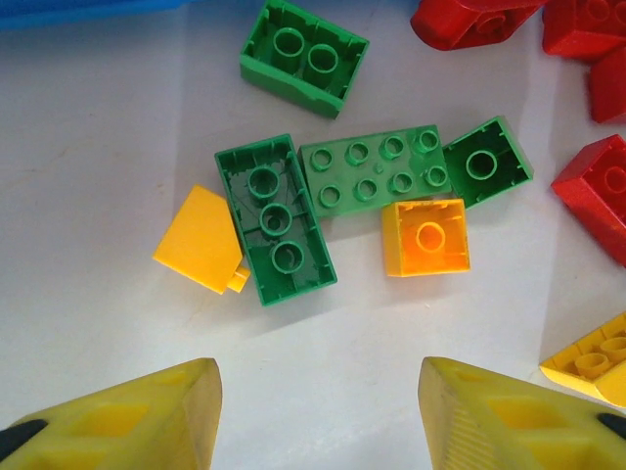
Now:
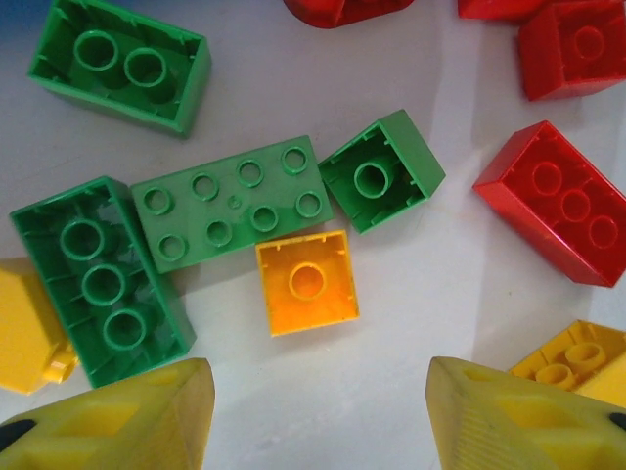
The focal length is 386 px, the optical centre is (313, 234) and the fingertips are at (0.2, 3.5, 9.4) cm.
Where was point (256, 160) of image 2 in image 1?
[400, 138]
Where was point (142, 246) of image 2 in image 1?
[308, 192]
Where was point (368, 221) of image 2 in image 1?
[473, 199]
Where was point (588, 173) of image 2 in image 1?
out of view
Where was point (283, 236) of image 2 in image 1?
[414, 199]
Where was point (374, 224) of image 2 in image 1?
[479, 201]
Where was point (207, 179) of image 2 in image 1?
[362, 147]
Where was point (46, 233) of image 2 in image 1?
[235, 174]
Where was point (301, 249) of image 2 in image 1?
[427, 211]
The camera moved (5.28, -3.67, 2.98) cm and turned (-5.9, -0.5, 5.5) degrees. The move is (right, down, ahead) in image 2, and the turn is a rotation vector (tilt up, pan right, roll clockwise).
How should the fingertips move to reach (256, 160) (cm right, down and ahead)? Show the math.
Match in image 1: (400, 138)
Lens distortion: small
With the camera's turn undone = (400, 138) rotated by (5.9, 0.5, -5.5) degrees = (395, 86)
Disparity in x = 395 - 256 = 139 px
Pixels from centre = 395 - 313 = 82 px
Depth = (focal length * move right - pixels from centre * move ahead) / disparity = (386 * 5.28 - 82 * 2.98) / 139 = (2038.08 - 244.36) / 139 = 1793.72 / 139 = 12.9 cm
Right of the camera = (x - centre x) * depth / focal length = (256 - 313) * 12.9 / 386 = -1.9 cm
Down from the camera = (y - centre y) * depth / focal length = (160 - 234) * 12.9 / 386 = -2.5 cm
From the fingertips = (right, down, depth) - fingertips = (-1.9, -2.5, 12.9) - (0.2, 3.5, 9.4) = (-2.1, -6.0, 3.5) cm
Is that point where the fingertips would close? no
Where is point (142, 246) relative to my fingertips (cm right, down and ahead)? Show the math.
Match in image 1: (308, 192)
Lens distortion: small
With the camera's turn undone = (308, 192) rotated by (5.9, 0.5, -5.5) degrees = (305, 152)
Disparity in x = 305 - 142 = 163 px
Pixels from centre = 305 - 313 = -8 px
Depth = (focal length * move right - pixels from centre * move ahead) / disparity = (386 * 5.28 - (-8) * 2.98) / 163 = (2038.08 - (-23.84)) / 163 = 2061.92 / 163 = 12.6 cm
Right of the camera = (x - centre x) * depth / focal length = (142 - 313) * 12.6 / 386 = -5.6 cm
Down from the camera = (y - centre y) * depth / focal length = (246 - 234) * 12.6 / 386 = 0.4 cm
From the fingertips = (right, down, depth) - fingertips = (-5.6, 0.4, 12.6) - (0.2, 3.5, 9.4) = (-5.8, -3.1, 3.2) cm
Is that point where the fingertips would close? no
